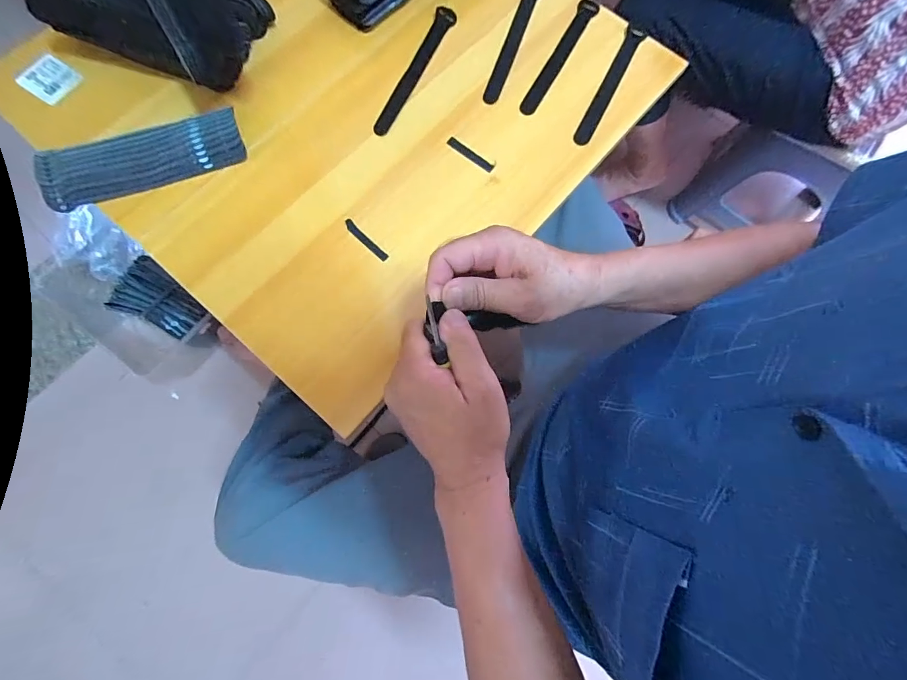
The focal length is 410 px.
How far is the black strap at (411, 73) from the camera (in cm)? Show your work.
Edges: (450, 8), (381, 136)
Physical span ~ 17.1 cm
Span in pixels = sqrt((450 - 381)**2 + (136 - 8)**2) = 145 px
Depth = focal length * physical span / span in pixels = 410 * 17.1 / 145 = 48.4 cm
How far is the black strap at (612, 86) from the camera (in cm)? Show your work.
Edges: (638, 30), (579, 145)
Physical span ~ 15.7 cm
Span in pixels = sqrt((638 - 579)**2 + (145 - 30)**2) = 129 px
Depth = focal length * physical span / span in pixels = 410 * 15.7 / 129 = 49.9 cm
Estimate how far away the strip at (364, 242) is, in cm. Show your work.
Edges: (345, 220), (386, 260)
Physical span ~ 6.0 cm
Span in pixels = sqrt((386 - 345)**2 + (260 - 220)**2) = 57 px
Depth = focal length * physical span / span in pixels = 410 * 6.0 / 57 = 43.2 cm
